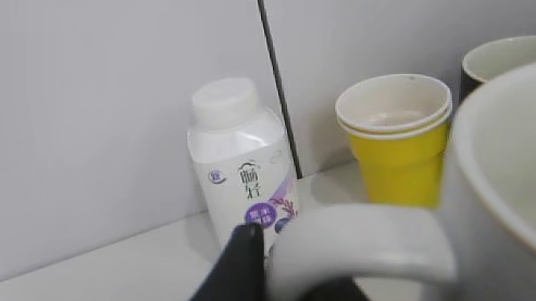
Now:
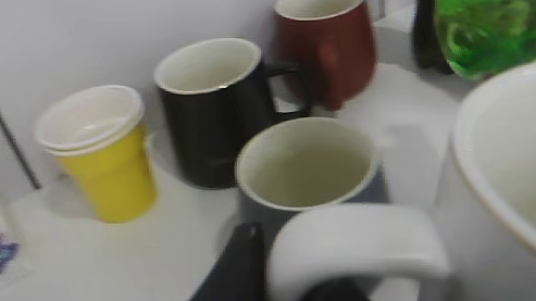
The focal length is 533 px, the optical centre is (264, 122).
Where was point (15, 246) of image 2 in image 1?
hidden
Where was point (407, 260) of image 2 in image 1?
moved
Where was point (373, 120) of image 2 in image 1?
out of view
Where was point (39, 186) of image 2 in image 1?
[303, 175]
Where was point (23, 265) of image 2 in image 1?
hidden
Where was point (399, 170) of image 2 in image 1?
out of view
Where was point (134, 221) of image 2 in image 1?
hidden
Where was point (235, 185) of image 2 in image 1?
out of view
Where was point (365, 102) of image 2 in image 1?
out of view
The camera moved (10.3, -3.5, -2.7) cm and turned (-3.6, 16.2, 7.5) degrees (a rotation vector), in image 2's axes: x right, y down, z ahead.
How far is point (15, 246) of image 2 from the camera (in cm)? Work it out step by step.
Same point in image 1: hidden, so can't triangulate
Estimated depth ≈ 36.3 cm
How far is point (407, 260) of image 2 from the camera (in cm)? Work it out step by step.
Same point in image 1: it moved, so can't triangulate
Estimated depth ≈ 8.9 cm
